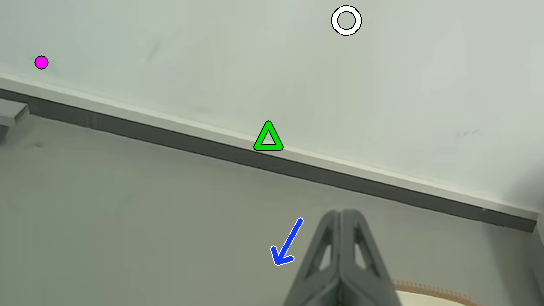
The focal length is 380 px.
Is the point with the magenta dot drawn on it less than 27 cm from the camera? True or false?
false
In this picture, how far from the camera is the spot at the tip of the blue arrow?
56.0 cm
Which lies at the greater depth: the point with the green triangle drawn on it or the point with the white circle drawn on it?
the point with the green triangle drawn on it
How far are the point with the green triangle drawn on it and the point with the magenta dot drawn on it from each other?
35.7 cm
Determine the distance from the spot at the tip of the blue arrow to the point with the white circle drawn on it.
37.0 cm
